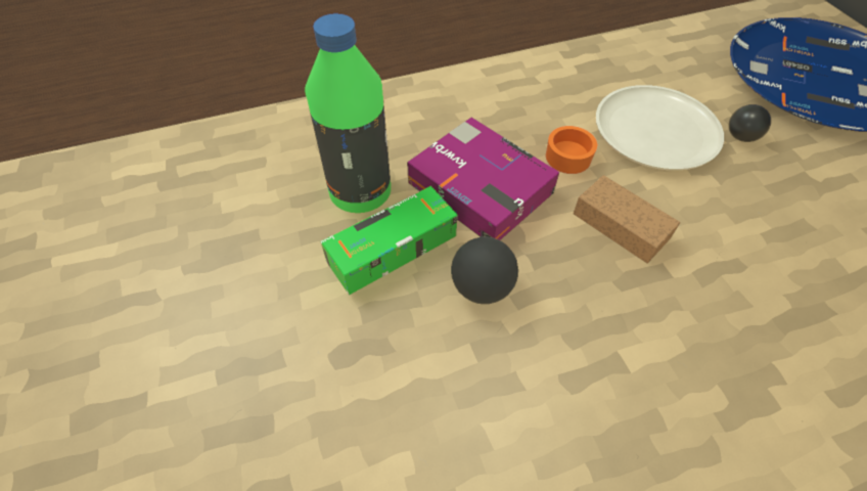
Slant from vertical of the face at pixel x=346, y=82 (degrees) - 28 degrees
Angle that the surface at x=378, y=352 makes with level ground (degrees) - 0 degrees
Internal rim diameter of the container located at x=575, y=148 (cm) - 4.1 cm
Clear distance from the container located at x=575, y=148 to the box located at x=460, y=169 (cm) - 2.8 cm
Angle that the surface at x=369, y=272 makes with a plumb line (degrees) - 0 degrees
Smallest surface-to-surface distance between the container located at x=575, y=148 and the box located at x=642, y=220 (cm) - 2.9 cm
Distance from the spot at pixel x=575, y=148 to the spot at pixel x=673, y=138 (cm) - 11.3 cm
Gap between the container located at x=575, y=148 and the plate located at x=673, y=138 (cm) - 1.8 cm
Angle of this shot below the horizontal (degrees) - 54 degrees
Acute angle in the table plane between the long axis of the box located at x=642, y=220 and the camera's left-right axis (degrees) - 45 degrees
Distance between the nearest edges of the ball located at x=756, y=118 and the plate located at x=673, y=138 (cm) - 0.7 cm
